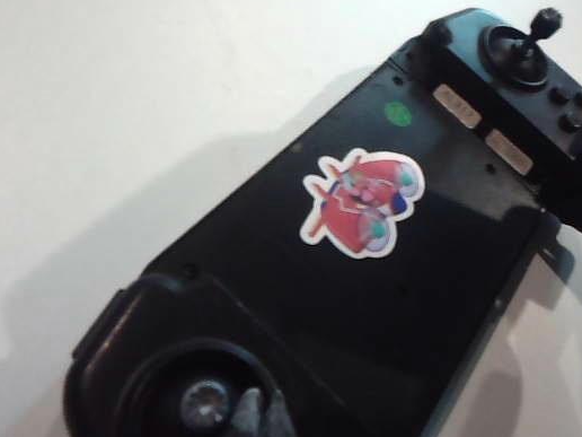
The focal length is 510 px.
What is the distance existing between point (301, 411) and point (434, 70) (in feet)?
0.439

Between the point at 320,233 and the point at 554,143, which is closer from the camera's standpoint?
the point at 320,233

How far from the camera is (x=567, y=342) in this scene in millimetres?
208

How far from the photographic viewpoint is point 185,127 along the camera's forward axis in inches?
6.80

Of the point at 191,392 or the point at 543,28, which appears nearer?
the point at 191,392

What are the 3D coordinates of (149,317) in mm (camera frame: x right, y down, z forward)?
(-30, 21, 113)

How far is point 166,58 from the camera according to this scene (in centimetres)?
17.9

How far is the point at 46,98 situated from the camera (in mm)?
158

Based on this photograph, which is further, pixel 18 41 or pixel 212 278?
pixel 18 41

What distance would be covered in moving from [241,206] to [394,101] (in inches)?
2.87

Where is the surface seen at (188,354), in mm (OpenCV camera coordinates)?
(-22, 29, 110)

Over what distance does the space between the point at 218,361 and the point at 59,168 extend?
7.9cm

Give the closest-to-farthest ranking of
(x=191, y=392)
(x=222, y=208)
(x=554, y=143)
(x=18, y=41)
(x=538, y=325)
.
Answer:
(x=191, y=392) → (x=222, y=208) → (x=18, y=41) → (x=554, y=143) → (x=538, y=325)

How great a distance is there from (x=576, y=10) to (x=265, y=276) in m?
0.289

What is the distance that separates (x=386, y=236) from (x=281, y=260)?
1.38 inches

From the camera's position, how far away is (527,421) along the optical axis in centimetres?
18.6

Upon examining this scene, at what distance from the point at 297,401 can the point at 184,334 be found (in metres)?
0.029

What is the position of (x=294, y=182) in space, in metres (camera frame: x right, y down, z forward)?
(0.001, -0.011, 0.151)

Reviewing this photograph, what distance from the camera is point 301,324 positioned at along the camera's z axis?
0.432 feet

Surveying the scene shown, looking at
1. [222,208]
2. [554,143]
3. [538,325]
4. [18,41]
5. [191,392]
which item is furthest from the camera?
[538,325]

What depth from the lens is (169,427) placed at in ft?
0.343

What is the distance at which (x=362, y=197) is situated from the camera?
0.512 ft

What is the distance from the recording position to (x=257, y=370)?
0.113 meters
